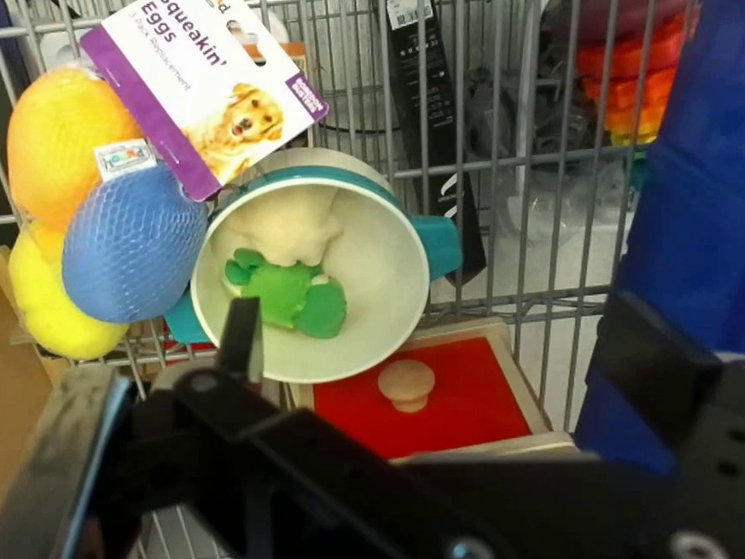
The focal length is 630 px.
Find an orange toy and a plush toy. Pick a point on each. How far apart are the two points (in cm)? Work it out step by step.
Orange toy: pixel (69, 118), depth ≈ 27.9 cm
Plush toy: pixel (80, 338), depth ≈ 32.3 cm
Offset across the image ≈ 10.5 cm
Depth offset = 32.3 − 27.9 = 4.4 cm
Total distance = √(offset across the image² + depth offset²) = √(10.5² + 4.4²) = 11.4 cm
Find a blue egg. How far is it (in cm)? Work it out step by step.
Location: (137, 227)
Opposite edges: (104, 320), (161, 163)
Size in the image = √((161 − 104)² + (320 − 163)²) = 167 px
Actual size ≈ 7.8 cm
Depth = focal length × actual size / size in the image = 630 × 7.8 / 167 = 29.4 cm
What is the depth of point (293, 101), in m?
0.29
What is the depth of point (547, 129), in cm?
81.3
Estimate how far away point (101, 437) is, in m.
0.10
